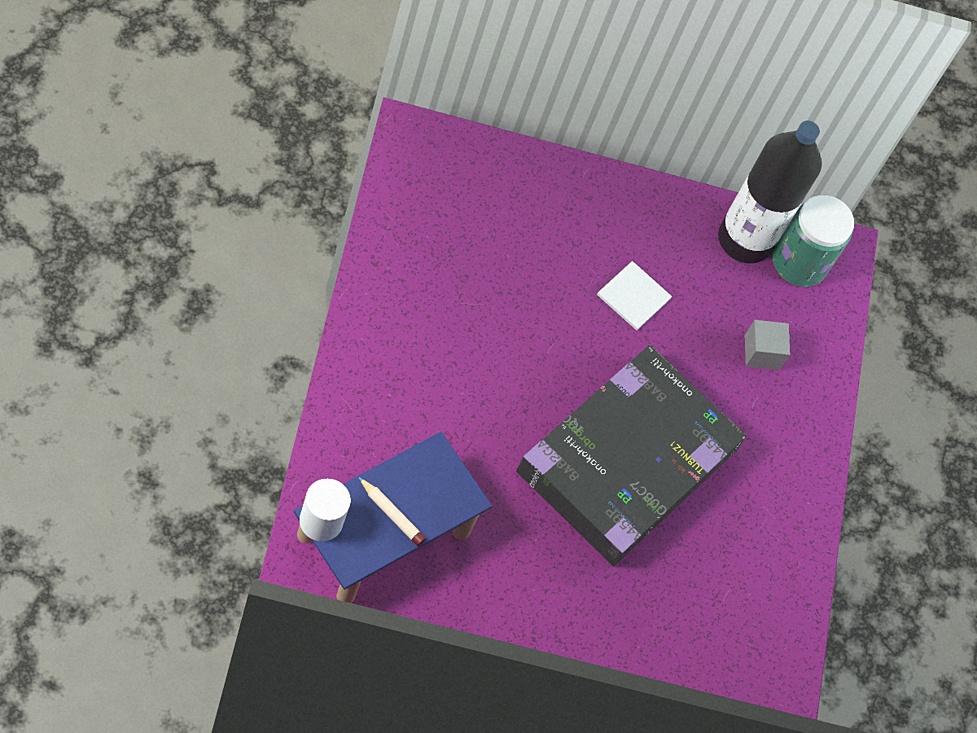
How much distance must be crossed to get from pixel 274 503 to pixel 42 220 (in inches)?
28.00

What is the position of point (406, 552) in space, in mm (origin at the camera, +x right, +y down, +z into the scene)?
(-109, 248, 3020)

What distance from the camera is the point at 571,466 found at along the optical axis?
316.6 cm

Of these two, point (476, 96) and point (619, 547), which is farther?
point (476, 96)

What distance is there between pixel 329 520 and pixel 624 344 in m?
0.61

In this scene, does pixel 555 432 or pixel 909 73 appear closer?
pixel 555 432

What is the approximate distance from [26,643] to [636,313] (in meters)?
1.28

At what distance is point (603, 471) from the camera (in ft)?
10.40

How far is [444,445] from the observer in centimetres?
310.1

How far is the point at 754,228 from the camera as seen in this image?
3.35 metres

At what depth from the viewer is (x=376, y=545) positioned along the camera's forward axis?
118.77 inches

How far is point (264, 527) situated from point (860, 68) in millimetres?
1379

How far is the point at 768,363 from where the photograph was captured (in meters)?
3.34

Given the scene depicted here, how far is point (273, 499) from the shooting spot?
4100 mm

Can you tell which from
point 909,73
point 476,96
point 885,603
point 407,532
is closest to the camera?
point 407,532

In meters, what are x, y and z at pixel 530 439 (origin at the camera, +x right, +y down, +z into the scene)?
(0.060, 0.104, 3.232)

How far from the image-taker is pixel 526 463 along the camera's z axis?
3.17 meters
